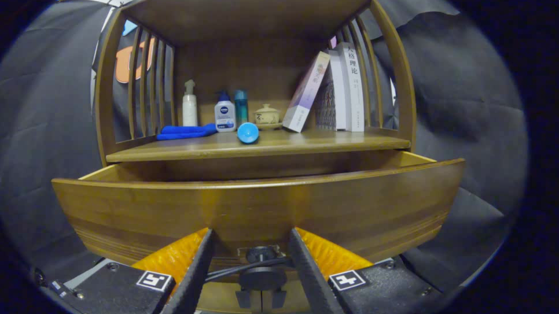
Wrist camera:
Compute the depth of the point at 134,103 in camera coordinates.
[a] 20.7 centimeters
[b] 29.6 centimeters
[b]
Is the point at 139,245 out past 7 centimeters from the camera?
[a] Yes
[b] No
[a]
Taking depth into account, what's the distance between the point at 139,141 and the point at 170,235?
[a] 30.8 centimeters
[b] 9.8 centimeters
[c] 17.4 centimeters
[a]
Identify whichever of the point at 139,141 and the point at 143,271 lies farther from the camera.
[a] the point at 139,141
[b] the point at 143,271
[a]
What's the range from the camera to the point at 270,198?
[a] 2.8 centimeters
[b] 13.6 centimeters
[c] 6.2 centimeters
[b]
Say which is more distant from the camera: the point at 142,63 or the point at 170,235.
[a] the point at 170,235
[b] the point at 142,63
[b]
